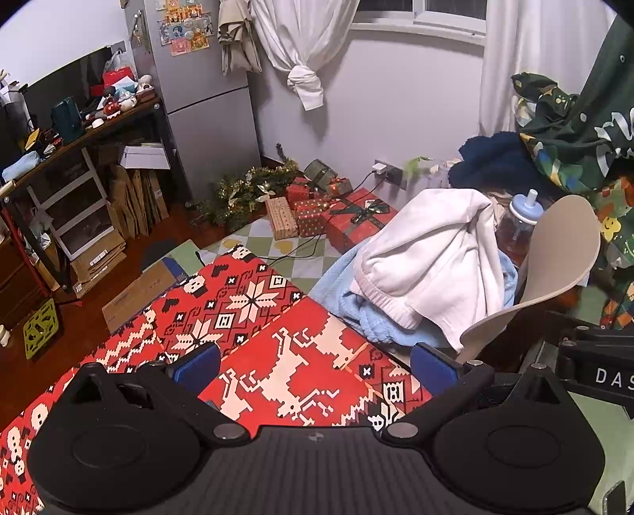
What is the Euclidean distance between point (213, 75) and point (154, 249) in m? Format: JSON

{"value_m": 1.00}

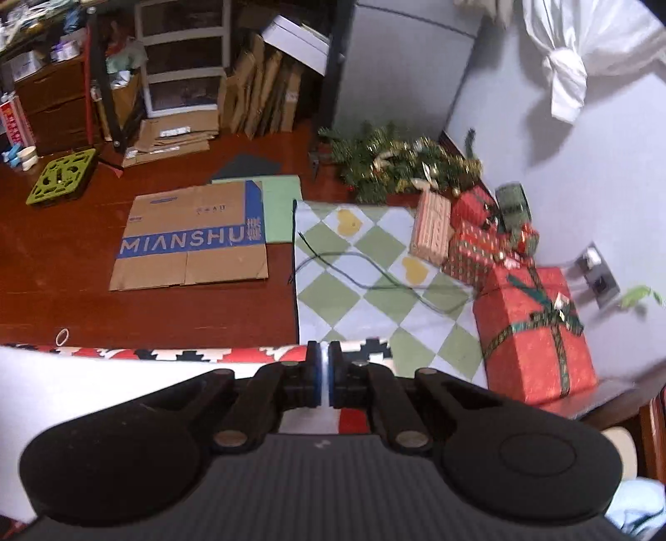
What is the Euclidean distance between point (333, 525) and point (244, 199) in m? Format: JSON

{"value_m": 1.07}

